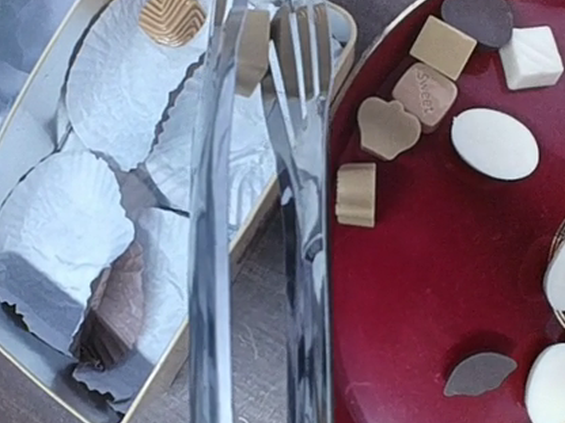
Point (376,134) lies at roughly 18.4cm from the camera.
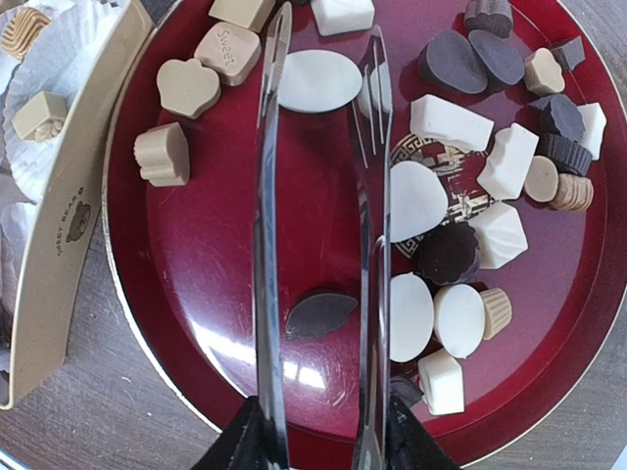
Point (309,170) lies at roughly 14.5cm from the camera.
